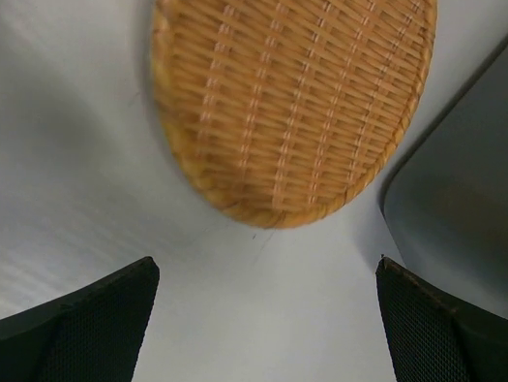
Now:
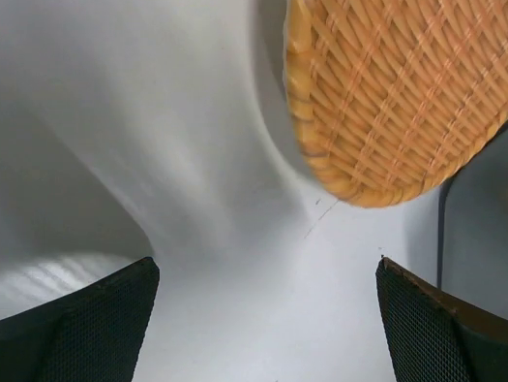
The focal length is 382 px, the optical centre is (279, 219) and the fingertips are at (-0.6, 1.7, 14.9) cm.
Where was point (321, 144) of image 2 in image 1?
[230, 197]
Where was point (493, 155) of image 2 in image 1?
[415, 166]
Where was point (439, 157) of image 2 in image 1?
[356, 169]
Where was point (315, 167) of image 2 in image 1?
[231, 214]
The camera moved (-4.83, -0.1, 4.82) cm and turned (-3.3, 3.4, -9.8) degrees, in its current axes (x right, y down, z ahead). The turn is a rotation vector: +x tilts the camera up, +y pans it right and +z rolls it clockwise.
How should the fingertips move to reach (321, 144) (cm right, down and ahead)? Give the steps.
Same point in image 1: (230, 197)
Lens distortion: small
With the camera's turn undone = (230, 197) rotated by (3.3, -3.4, 9.8) degrees = (213, 165)
Shift in x = 213 - 321 = -108 px
Pixels from centre = 213 - 279 = -66 px
Depth = (focal length * move right - pixels from centre * move ahead) / shift = (382 * (-4.83) - (-66) * 4.82) / (-108) = (-1845.06 - (-318.12)) / (-108) = -1526.94 / (-108) = 14.1 cm
Right of the camera = (x - centre x) * depth / focal length = (321 - 279) * 14.1 / 382 = 1.6 cm
Down from the camera = (y - centre y) * depth / focal length = (144 - 219) * 14.1 / 382 = -2.8 cm
From the fingertips = (right, down, depth) - fingertips = (1.6, -2.8, 14.1) - (-0.6, 1.7, 14.9) = (2.2, -4.5, -0.8) cm
Would closing now pinch that exact spot? no
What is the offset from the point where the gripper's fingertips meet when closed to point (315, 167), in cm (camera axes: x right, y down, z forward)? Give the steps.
Same point in image 1: (231, 214)
Lens distortion: small
With the camera's turn undone = (231, 214) rotated by (3.3, -3.4, 9.8) degrees = (211, 182)
Shift in x = 211 - 315 = -104 px
Pixels from centre = 211 - 279 = -68 px
Depth = (focal length * move right - pixels from centre * move ahead) / shift = (382 * (-4.83) - (-68) * 4.82) / (-104) = (-1845.06 - (-327.76)) / (-104) = -1517.3 / (-104) = 14.6 cm
Right of the camera = (x - centre x) * depth / focal length = (315 - 279) * 14.6 / 382 = 1.4 cm
Down from the camera = (y - centre y) * depth / focal length = (167 - 219) * 14.6 / 382 = -2.0 cm
From the fingertips = (right, down, depth) - fingertips = (1.4, -2.0, 14.6) - (-0.6, 1.7, 14.9) = (2.0, -3.7, -0.3) cm
Would closing now pinch that exact spot? no
